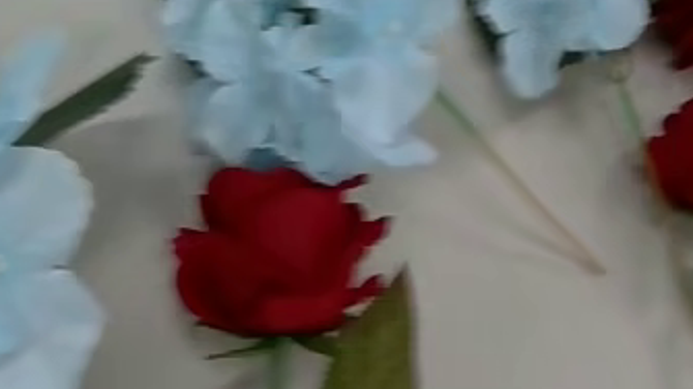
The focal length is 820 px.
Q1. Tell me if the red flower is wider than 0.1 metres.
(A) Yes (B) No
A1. (B) No

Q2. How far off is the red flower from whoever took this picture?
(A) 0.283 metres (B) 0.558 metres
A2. (A) 0.283 metres

